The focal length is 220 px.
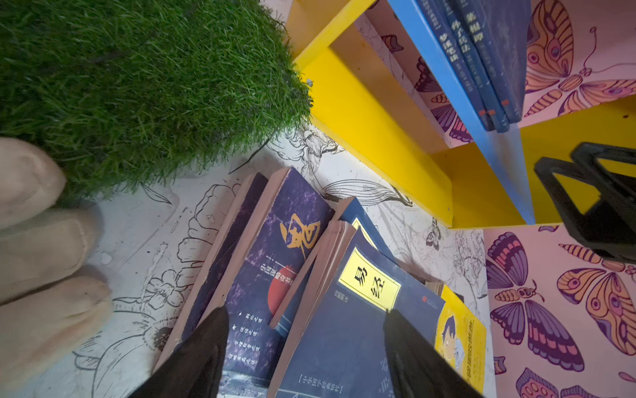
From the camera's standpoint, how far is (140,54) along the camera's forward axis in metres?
0.14

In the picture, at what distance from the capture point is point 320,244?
0.20m

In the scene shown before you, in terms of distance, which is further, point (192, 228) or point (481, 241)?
point (481, 241)

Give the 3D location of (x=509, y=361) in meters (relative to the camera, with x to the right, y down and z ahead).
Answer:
(0.542, 0.414, 0.590)

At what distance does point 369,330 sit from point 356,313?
0.03 m

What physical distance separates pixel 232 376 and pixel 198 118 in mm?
167

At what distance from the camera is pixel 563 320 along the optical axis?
55.3 centimetres

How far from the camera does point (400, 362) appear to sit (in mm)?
82

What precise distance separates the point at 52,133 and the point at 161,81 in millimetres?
64

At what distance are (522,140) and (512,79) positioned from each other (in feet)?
1.23

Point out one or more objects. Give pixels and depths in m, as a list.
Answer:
- top navy book (361, 327): 0.205 m

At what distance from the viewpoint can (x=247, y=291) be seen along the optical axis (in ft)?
0.52

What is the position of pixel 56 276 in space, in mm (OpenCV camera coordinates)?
(-129, 40, 115)

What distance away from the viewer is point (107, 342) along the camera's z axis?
13.3 centimetres

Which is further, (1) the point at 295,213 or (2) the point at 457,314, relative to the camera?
(2) the point at 457,314

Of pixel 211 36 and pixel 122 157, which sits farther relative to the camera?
pixel 211 36

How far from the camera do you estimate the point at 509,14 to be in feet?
0.67

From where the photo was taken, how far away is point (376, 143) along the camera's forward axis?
0.35 metres
